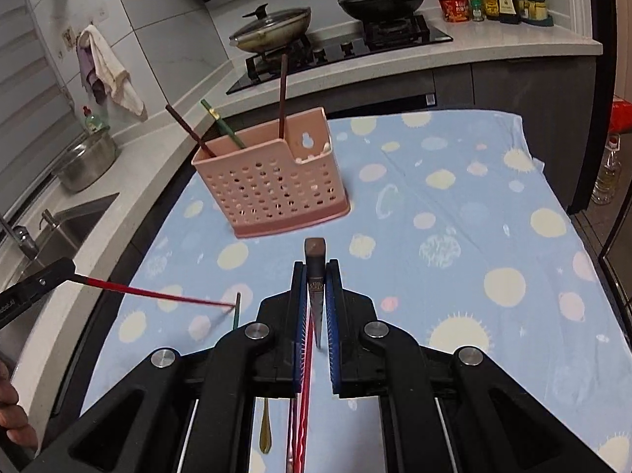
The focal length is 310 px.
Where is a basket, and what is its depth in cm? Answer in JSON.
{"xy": [270, 187], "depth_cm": 40.0}
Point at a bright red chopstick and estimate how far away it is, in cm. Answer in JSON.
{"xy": [76, 277], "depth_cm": 19.1}
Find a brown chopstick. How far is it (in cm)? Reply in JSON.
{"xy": [169, 109], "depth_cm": 39.0}
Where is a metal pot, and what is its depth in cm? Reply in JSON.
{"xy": [387, 1], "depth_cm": 79.9}
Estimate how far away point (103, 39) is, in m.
0.714
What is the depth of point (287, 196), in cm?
41.3
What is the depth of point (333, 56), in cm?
90.9
